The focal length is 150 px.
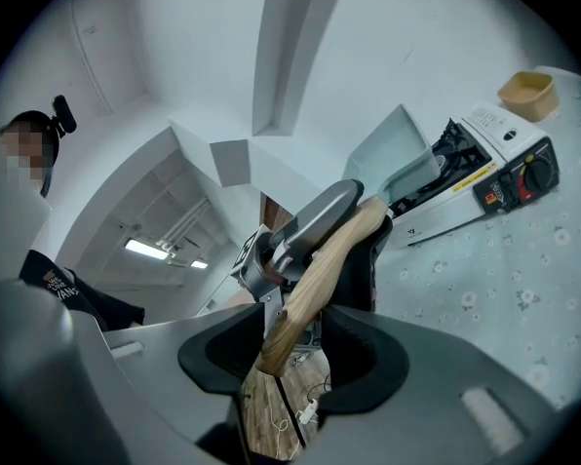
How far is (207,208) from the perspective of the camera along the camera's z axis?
297.8cm

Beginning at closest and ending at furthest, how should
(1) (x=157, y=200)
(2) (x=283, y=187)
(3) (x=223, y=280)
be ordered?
1. (2) (x=283, y=187)
2. (1) (x=157, y=200)
3. (3) (x=223, y=280)

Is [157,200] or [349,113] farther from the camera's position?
[157,200]

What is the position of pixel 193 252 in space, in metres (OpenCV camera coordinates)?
(-2.848, 0.598, 3.862)

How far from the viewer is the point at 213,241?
482.6 cm

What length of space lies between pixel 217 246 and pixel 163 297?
2.76 metres

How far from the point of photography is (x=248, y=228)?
8.184ft

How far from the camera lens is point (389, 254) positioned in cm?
33.4

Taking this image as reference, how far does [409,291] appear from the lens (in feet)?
0.69

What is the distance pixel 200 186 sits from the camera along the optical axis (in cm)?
246.2

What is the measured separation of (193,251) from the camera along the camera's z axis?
384.4cm

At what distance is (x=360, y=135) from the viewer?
52.7 centimetres

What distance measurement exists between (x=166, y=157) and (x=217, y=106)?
636mm

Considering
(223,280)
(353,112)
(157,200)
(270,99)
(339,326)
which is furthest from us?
(223,280)

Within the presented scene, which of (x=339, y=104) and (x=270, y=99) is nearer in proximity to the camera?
(x=339, y=104)

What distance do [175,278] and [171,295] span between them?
2.665ft

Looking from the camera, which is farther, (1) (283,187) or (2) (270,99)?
(1) (283,187)

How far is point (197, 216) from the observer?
2874 mm

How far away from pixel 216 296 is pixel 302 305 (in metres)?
6.13

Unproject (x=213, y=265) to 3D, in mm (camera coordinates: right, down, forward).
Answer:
(-2905, 1255, 5162)

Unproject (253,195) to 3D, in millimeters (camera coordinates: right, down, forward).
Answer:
(-347, -352, 1355)

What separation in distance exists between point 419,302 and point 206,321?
287 mm

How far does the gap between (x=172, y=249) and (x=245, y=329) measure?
3.67 m
